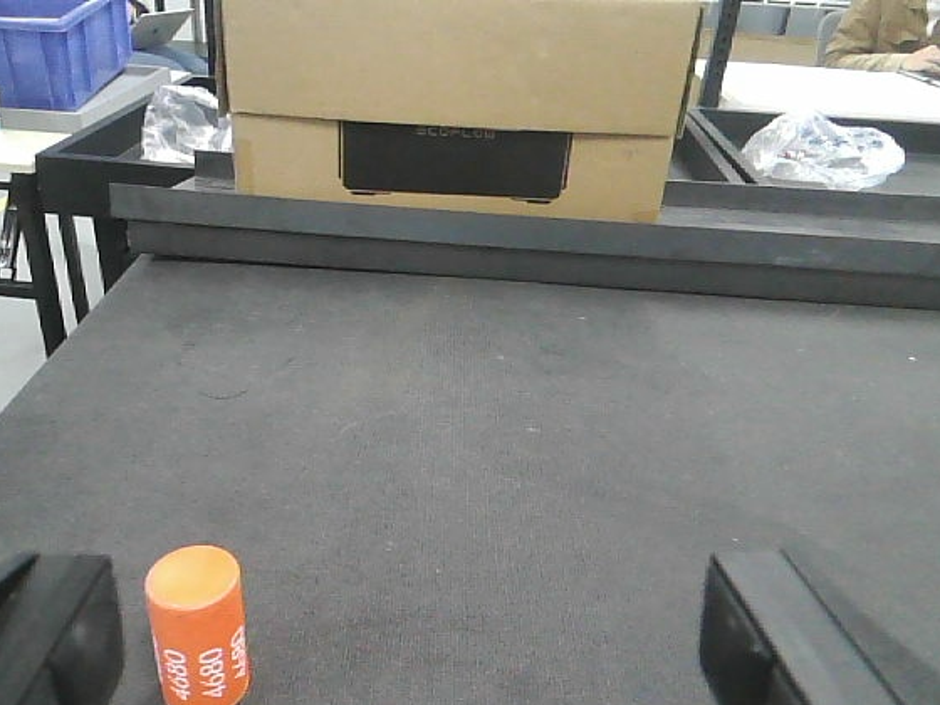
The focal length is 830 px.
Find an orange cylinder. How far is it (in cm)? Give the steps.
Location: (193, 586)
Edges: (154, 635), (244, 627)
Size in pixels = sqrt((244 - 154)^2 + (635 - 627)^2) = 90 px
Real size ≈ 4.2 cm
Depth = focal length * real size / size in pixels = 830 * 4.2 / 90 = 38.7 cm
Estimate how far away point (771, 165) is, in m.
1.49
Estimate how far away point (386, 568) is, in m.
0.52
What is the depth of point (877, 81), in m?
2.08
